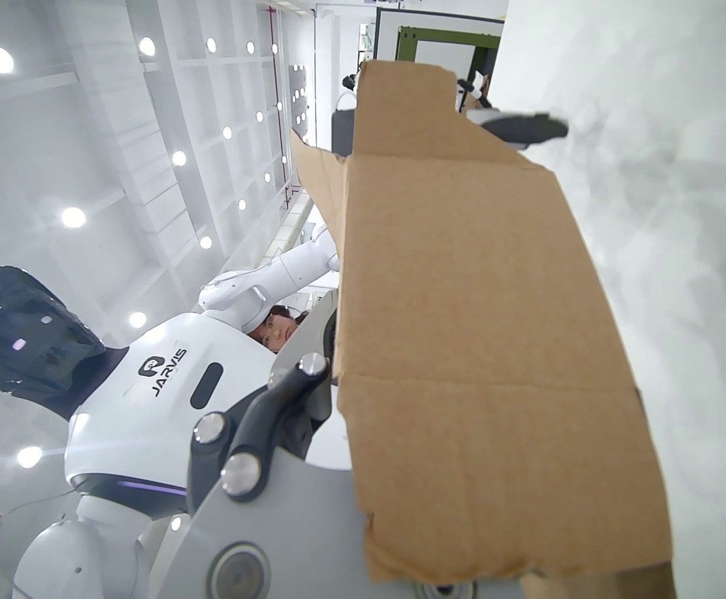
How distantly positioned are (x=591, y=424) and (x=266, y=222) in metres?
7.34

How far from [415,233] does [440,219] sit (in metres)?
0.01

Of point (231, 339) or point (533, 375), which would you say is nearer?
point (533, 375)

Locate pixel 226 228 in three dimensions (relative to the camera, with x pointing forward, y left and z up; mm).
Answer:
(5827, 2784, 1215)

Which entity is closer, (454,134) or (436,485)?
(436,485)

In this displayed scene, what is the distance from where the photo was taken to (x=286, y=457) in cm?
6.0

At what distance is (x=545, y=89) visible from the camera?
0.33 metres

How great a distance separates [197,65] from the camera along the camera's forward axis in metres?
4.44

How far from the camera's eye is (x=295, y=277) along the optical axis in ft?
1.91

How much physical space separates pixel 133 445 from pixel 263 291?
341mm

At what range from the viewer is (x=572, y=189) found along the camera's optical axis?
28.9 cm

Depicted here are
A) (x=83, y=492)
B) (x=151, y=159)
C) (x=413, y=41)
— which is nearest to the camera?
(x=83, y=492)

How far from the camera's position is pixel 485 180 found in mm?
89

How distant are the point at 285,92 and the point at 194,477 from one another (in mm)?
8347

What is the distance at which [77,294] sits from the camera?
3.48m

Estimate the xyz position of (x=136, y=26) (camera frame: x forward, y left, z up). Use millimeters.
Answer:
(3475, 3146, 3735)

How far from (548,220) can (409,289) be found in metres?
0.05

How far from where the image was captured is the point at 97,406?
0.34 meters

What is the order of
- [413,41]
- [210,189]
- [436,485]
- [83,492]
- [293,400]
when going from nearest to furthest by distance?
[436,485], [293,400], [83,492], [413,41], [210,189]

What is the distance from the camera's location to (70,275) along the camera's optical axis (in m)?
3.39

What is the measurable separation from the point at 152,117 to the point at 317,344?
569.7 centimetres

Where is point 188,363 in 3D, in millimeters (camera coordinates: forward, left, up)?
(374, 235, -112)

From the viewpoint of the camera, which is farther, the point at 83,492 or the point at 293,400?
the point at 83,492
